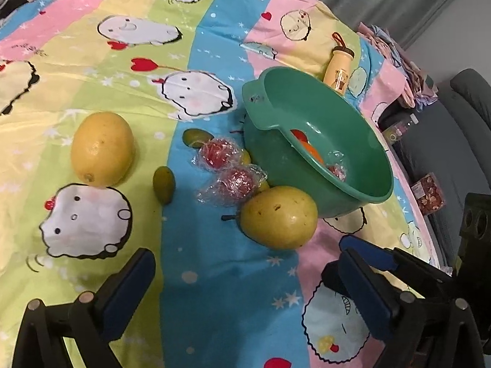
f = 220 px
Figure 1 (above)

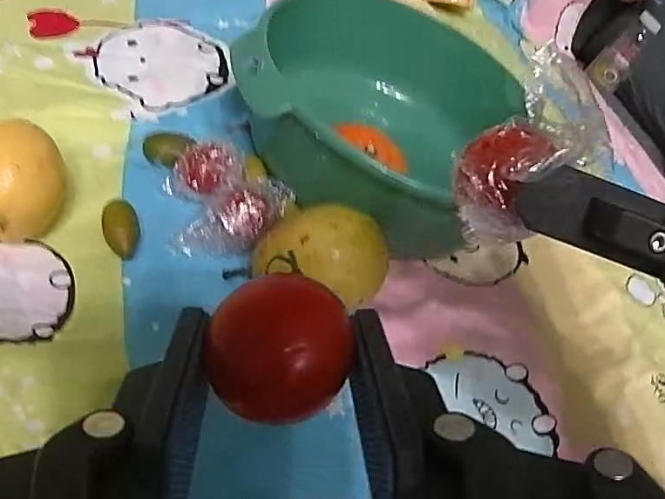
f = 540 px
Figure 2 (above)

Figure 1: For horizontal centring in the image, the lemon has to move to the right.
